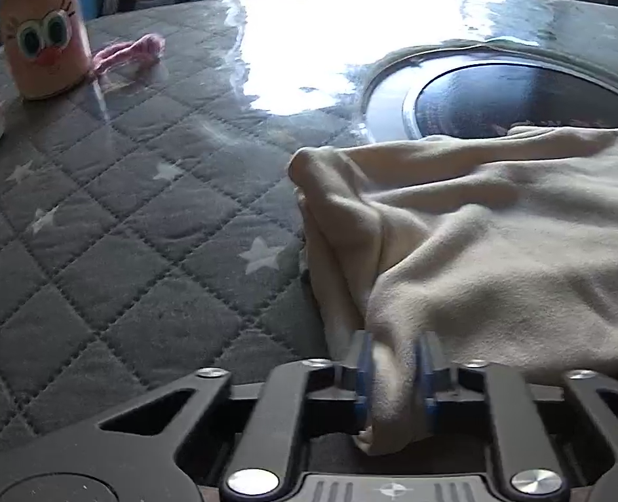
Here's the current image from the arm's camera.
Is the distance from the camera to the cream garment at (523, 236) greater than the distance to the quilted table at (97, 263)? no
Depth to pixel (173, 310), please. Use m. about 0.228 m
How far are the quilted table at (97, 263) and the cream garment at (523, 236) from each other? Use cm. about 21.9 cm
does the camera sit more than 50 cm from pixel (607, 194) no
